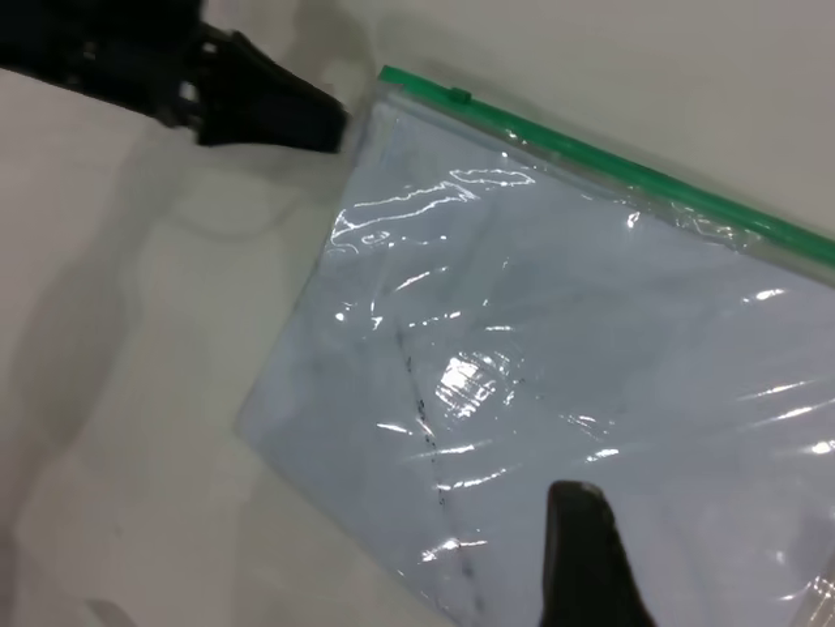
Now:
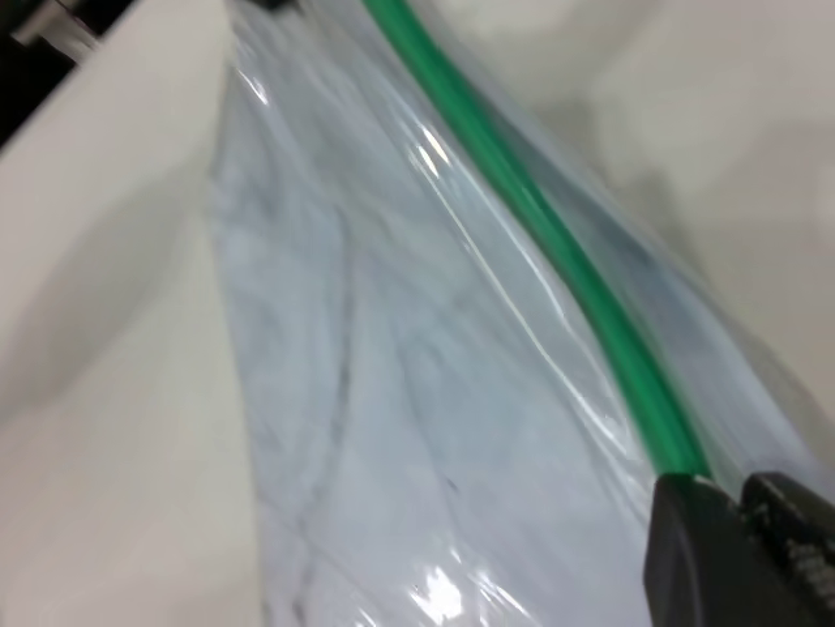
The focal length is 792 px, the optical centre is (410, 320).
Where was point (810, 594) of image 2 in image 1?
on the gripper
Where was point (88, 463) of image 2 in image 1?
[148, 456]
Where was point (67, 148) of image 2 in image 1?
out of view
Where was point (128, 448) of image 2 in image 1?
[178, 429]
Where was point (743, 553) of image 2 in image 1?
on the gripper
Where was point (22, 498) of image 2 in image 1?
[101, 508]
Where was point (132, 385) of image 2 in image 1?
[159, 392]
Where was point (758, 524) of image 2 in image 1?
on the gripper
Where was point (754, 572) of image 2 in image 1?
on the gripper
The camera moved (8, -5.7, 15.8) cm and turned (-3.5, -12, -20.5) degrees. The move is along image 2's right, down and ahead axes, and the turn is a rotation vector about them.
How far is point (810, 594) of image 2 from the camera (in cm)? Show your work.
In image 1: it moves with the camera, so can't triangulate
Estimated depth ≈ 9.4 cm
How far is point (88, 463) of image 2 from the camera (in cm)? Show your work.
In image 1: (148, 456)
Lens distortion: small
Corrected for the turn = (148, 456) rotated by (3.5, 12, 20.5) degrees = (300, 336)
Parallax in x = 300 − 88 = 212 px
Pixels from centre = 300 − 410 = -110 px
Depth = (focal length × move right − pixels from centre × move ahead) ÷ parallax = (792 × 8 − (-110) × 15.8) ÷ 212 = (6336 − (-1738)) ÷ 212 = 8074 ÷ 212 = 38.1 cm
